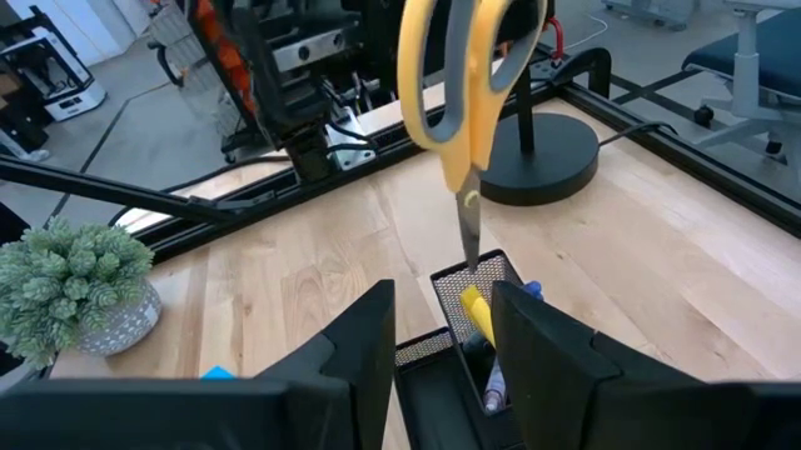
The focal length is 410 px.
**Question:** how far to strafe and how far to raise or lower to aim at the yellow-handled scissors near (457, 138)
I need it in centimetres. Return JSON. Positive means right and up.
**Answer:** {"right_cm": 1.4, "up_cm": 3.0}

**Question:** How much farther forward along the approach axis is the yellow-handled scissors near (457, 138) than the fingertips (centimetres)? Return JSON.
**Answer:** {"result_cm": 8.5}

